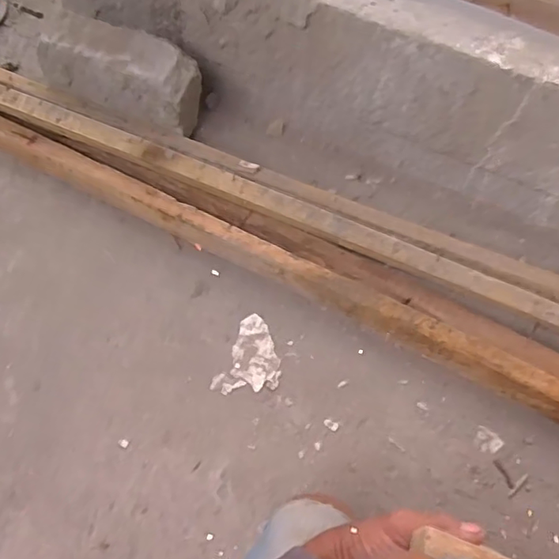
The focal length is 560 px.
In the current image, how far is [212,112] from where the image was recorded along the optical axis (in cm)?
112.6

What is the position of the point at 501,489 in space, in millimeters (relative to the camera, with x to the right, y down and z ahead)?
(315, 295, 814)

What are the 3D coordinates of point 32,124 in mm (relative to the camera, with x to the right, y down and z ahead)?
(-441, -278, 990)

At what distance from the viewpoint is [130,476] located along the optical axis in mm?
808

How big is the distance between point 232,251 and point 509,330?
1.536ft

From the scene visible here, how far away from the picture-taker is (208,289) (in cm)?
95.4

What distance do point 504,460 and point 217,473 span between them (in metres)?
0.414

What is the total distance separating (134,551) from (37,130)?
28.07 inches

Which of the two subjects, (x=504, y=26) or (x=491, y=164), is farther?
(x=491, y=164)

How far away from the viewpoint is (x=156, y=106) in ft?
3.242

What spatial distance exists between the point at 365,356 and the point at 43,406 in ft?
1.624

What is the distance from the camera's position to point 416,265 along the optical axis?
0.897 meters

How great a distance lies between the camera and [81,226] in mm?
990

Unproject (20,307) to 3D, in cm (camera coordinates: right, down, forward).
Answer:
(-41.9, 4.2, 91.9)

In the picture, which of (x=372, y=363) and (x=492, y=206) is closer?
(x=372, y=363)

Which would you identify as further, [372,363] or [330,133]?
[330,133]

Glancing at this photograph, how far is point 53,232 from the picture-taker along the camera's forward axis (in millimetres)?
984

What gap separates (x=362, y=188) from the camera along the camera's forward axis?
1.075 m

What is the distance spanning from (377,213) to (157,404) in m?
0.483

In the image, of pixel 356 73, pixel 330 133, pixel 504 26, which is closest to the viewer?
pixel 504 26

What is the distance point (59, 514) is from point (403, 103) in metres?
0.819

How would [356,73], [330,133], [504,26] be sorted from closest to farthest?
[504,26]
[356,73]
[330,133]

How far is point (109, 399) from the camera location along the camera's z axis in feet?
2.789
